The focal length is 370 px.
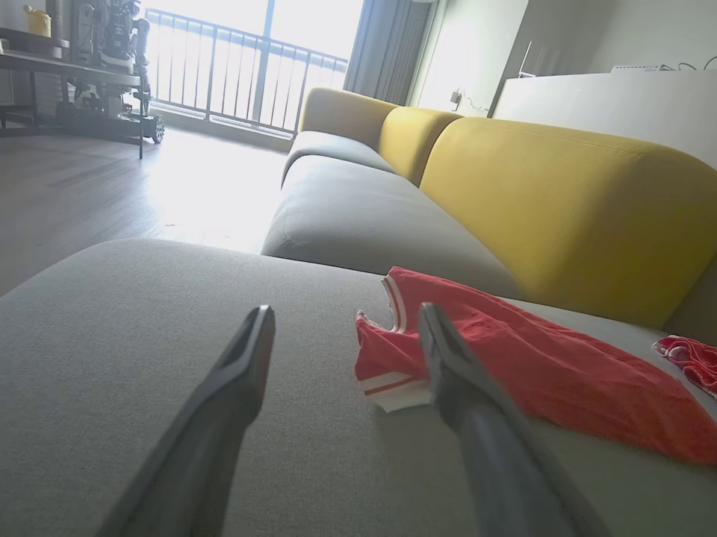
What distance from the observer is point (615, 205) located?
2.325ft

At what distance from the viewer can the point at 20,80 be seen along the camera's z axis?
6.263ft

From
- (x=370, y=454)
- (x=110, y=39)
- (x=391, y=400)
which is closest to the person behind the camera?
(x=370, y=454)

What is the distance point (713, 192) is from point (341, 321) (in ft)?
2.619

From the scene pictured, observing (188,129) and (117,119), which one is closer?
(117,119)

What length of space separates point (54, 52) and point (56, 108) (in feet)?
1.200

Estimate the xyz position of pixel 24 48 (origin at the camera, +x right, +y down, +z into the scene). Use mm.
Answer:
(-1803, -1193, 1765)

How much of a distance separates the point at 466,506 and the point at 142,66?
2.798 metres

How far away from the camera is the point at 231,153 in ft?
8.589

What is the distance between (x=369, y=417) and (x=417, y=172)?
1575mm

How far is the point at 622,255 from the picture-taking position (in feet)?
2.400

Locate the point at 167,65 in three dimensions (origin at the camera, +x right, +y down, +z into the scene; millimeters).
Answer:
(-1619, -1728, 2940)

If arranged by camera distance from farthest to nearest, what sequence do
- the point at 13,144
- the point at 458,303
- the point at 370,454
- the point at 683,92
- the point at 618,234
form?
the point at 13,144, the point at 683,92, the point at 618,234, the point at 458,303, the point at 370,454

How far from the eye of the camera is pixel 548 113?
138.8 cm

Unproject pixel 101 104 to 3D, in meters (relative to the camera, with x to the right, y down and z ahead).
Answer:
(-1.630, -1.039, 2.170)

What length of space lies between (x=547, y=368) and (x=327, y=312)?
0.708ft

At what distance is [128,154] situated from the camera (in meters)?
2.003

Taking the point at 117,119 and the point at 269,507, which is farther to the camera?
the point at 117,119

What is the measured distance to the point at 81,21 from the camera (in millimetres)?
2009

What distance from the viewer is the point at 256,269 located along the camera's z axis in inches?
18.35

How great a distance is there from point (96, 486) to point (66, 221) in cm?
133.4

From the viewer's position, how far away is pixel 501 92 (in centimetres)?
174.7

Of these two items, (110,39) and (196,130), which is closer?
(110,39)
